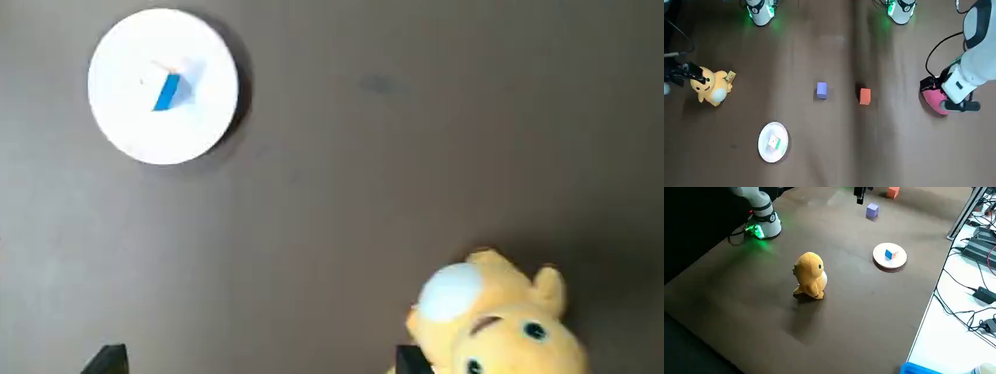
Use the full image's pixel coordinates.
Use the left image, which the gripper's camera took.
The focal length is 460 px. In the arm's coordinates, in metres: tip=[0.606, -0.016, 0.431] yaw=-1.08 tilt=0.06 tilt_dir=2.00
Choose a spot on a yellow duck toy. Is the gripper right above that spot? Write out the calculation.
Yellow duck toy: at (507, 347)
Where the gripper would land: (305, 195)
Gap right in the image ≈ 0.174 m
Gap up in the image ≈ -0.102 m
Image right, in the arm's axes = (cos(yaw), sin(yaw)) = (cos(-1.08), sin(-1.08)) = (0.471, -0.882)
Image up, in the arm's axes = (-sin(yaw), cos(yaw)) = (0.882, 0.471)
Move = gap right × image right + gap up × image up = 0.174 × (0.471, -0.882) + (-0.102) × (0.882, 0.471) = (-0.008, -0.202) m
New position = tip + move = (0.606, -0.016) + (-0.008, -0.202) = (0.598, -0.218) m
Length of the move = √((-0.008)² + (-0.202)²) = 0.202 m
Lined up (within 0.02 m)? 0.202 ≥ 0.02, so no
